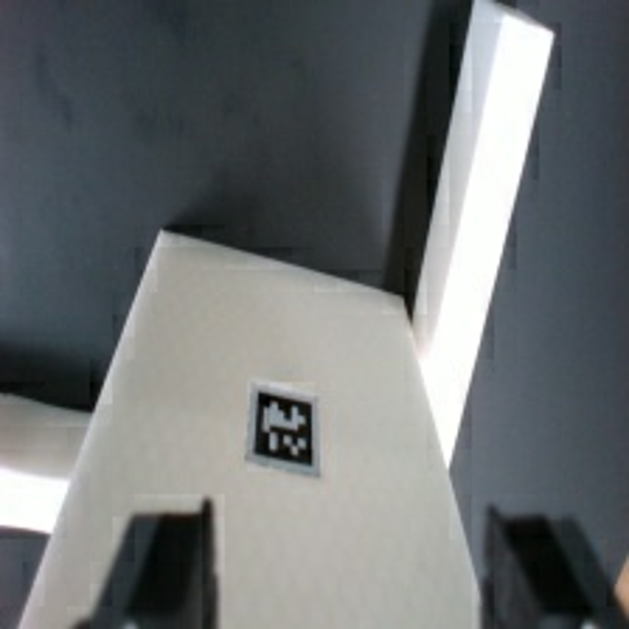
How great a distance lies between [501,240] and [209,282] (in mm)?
125

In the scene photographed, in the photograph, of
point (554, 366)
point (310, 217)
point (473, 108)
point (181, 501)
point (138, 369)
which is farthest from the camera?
point (554, 366)

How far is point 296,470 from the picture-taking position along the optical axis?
14.4cm

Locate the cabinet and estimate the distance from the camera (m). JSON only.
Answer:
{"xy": [254, 324], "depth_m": 0.182}

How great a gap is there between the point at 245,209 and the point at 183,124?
3.4 centimetres

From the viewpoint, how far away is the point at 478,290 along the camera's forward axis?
194mm

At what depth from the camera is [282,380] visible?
16.7 centimetres

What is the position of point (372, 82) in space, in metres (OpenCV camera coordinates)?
(0.023, -0.056, 0.196)

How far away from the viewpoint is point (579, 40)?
0.196 meters

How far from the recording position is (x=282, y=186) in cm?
20.6

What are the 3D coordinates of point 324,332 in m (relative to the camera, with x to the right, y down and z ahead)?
(0.002, 0.006, 0.191)

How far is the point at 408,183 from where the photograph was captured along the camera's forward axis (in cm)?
21.0

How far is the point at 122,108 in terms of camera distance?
193 millimetres

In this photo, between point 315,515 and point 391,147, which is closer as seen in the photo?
point 315,515

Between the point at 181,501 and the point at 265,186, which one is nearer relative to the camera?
the point at 181,501

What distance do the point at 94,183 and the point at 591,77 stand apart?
22.6 centimetres

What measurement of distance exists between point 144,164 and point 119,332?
53mm

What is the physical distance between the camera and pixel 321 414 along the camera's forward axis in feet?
0.529
